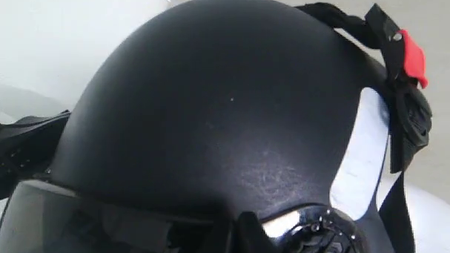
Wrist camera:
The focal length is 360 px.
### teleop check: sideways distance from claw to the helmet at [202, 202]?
11 mm left.

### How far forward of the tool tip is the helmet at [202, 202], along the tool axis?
6 mm.

